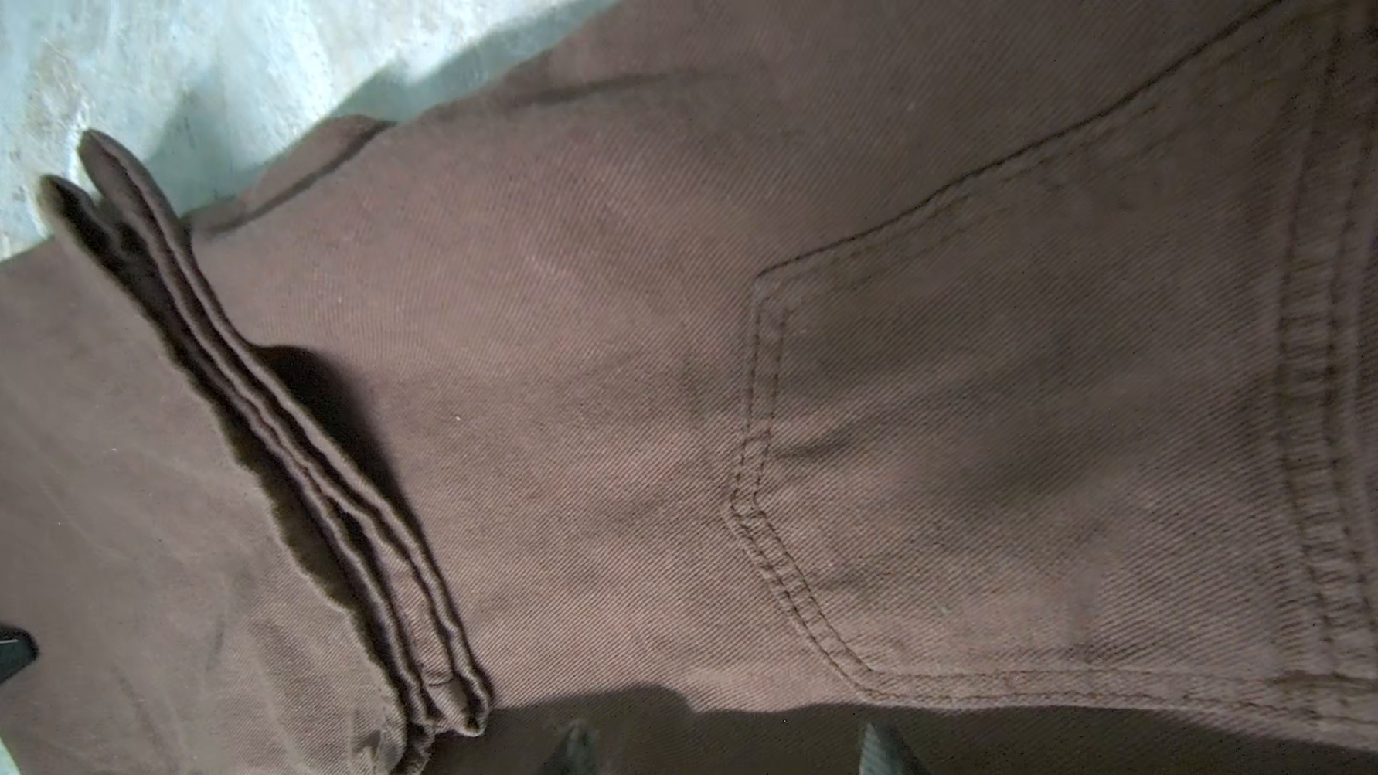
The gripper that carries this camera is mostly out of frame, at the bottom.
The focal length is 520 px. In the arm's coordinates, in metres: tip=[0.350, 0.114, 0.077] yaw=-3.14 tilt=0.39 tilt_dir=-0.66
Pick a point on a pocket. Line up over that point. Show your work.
Pocket: at (1044, 504)
Where the gripper would land: (781, 604)
Offset right in the picture ≈ 0.061 m
Offset up in the picture ≈ 0.033 m
Picture right, in the arm's axes = (cos(yaw), sin(yaw)) = (cos(-3.14), sin(-3.14)) = (-1.000, -0.002)
Picture up, in the arm's axes = (-sin(yaw), cos(yaw)) = (0.002, -1.000)
Move = offset right * picture right + offset up * picture up = 0.061 * (-1.000, -0.002) + 0.033 * (0.002, -1.000) = (-0.061, -0.033) m
Goal = tip + move = (0.350, 0.114) + (-0.061, -0.033) = (0.289, 0.081) m
Distance to move = sqrt((-0.061)^2 + (-0.033)^2) = 0.069 m
Lined up before moving (within 0.02 m)? 0.069 >= 0.02, so no
